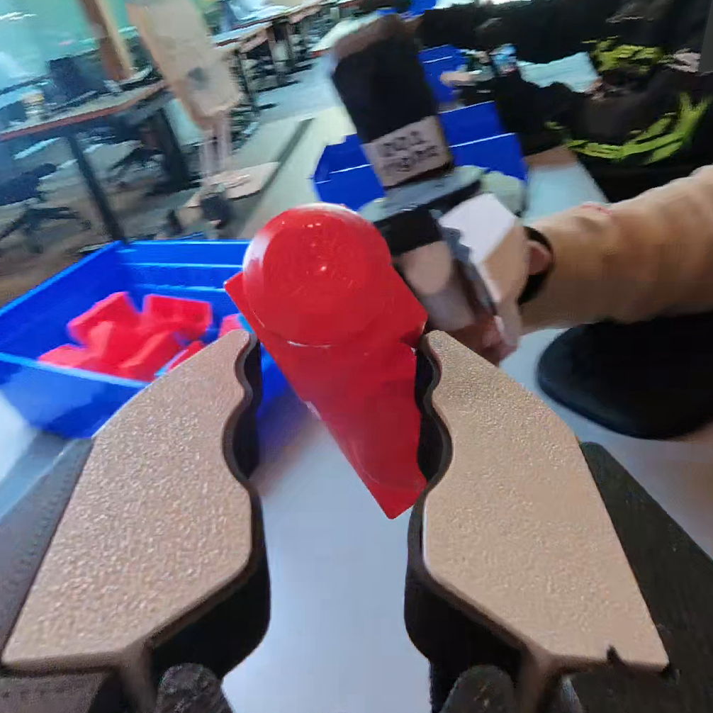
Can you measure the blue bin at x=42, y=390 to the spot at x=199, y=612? 0.470 meters.
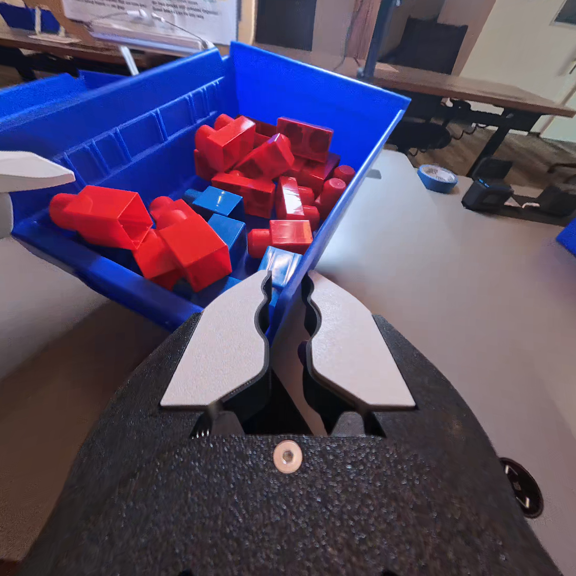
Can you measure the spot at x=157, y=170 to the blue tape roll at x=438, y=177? 0.669 meters.
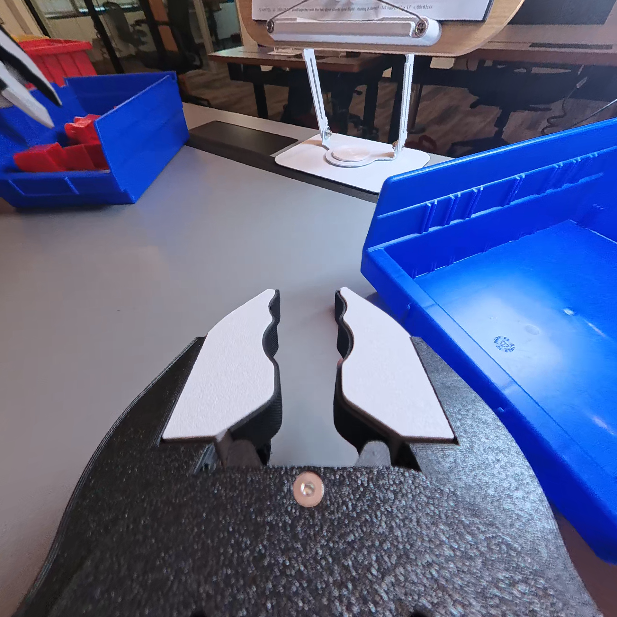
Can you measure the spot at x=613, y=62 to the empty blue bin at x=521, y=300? 1.355 meters.
